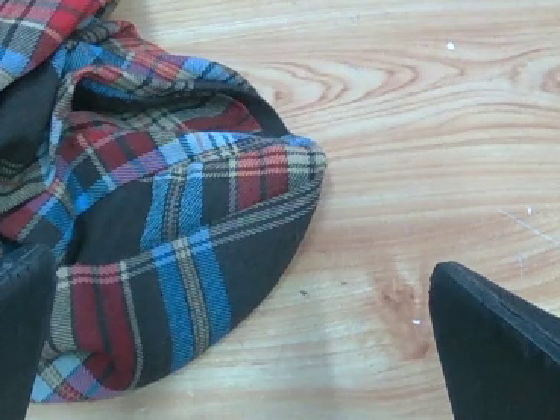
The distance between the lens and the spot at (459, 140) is 25 cm.
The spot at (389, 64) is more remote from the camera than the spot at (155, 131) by 5 cm.
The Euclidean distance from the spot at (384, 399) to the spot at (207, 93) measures 12 cm.
